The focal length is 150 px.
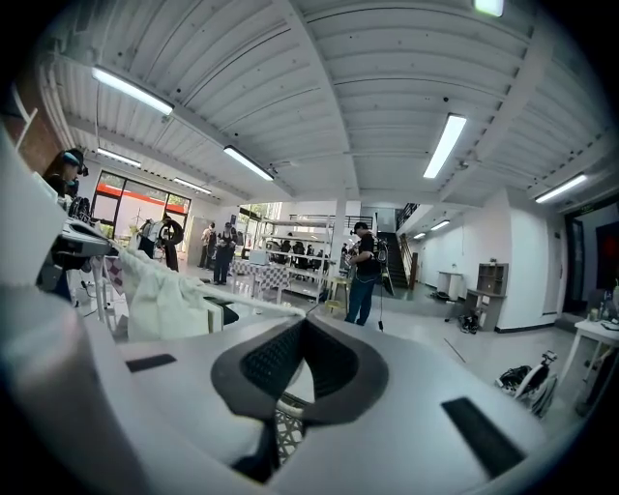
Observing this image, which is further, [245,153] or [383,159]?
[245,153]

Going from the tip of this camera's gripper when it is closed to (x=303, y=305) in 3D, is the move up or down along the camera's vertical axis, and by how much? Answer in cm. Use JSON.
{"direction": "down", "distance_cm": 125.7}

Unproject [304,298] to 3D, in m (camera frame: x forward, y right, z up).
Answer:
(3.373, -0.077, -1.327)

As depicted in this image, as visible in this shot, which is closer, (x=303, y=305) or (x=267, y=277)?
(x=267, y=277)

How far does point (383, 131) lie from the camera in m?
1.60

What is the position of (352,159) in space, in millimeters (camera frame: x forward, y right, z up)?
(2149, 742, 1384)

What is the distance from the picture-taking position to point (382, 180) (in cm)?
284.6

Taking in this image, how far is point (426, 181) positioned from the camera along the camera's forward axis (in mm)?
2425

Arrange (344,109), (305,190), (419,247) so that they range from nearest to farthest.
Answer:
(344,109) → (305,190) → (419,247)

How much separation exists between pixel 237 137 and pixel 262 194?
8.554 ft

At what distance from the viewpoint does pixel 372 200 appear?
133.33 inches

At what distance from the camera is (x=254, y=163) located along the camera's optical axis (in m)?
2.33

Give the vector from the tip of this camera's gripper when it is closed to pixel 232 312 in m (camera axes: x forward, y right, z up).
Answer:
(1.006, -0.640, -0.551)

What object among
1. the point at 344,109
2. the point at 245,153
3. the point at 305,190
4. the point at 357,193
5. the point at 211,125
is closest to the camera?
the point at 344,109

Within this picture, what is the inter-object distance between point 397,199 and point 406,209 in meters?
1.85

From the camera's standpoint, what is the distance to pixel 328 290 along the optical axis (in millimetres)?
3466

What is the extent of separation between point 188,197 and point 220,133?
143.41 inches

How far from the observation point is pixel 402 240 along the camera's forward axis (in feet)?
14.93

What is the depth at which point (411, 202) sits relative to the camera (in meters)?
2.95

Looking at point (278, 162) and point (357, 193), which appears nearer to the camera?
point (278, 162)

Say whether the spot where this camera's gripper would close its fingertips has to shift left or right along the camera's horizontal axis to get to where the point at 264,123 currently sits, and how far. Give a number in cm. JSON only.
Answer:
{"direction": "left", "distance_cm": 62.7}

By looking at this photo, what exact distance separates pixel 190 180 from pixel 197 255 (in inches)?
99.95

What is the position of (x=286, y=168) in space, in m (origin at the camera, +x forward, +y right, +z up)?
(3.001, -0.455, 1.645)

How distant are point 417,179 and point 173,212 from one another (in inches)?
279.14

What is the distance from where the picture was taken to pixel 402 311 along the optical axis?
2893 millimetres

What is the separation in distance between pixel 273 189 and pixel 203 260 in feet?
10.58

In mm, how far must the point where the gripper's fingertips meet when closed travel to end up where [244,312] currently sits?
2574
